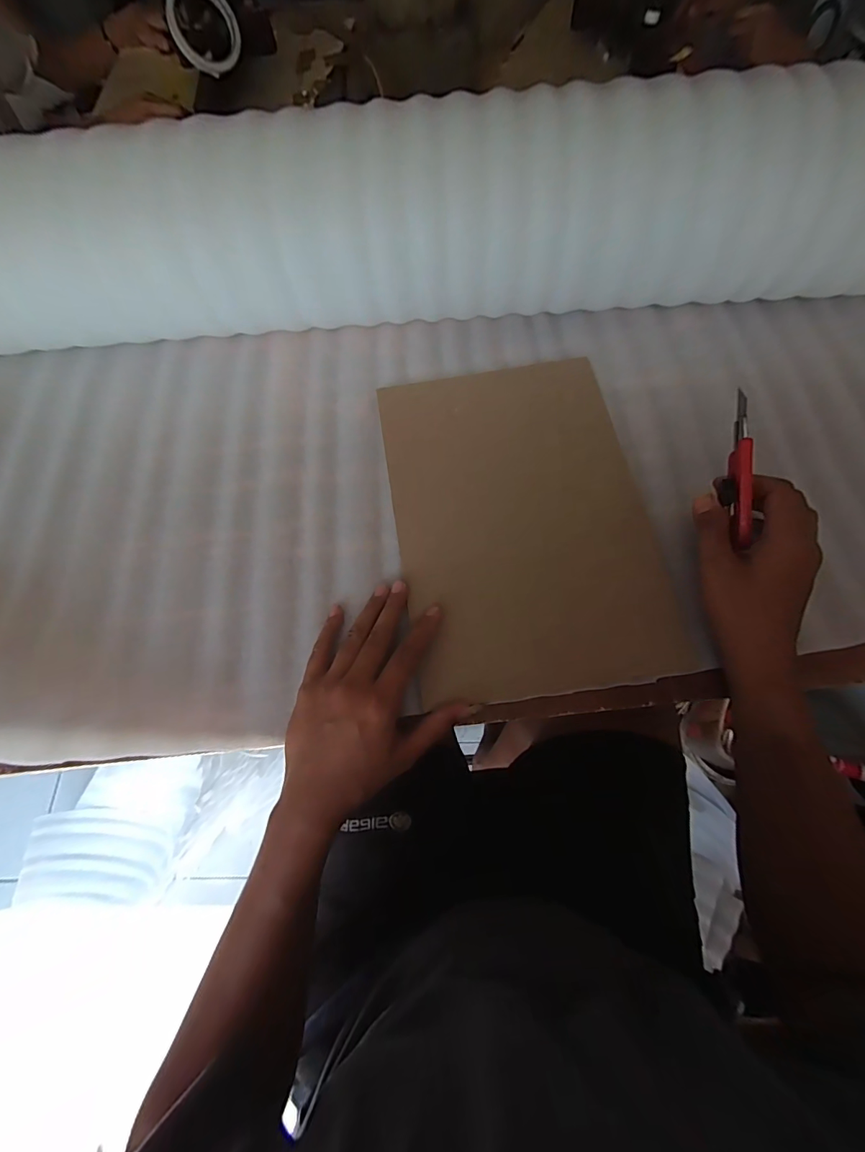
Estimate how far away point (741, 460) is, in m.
0.344
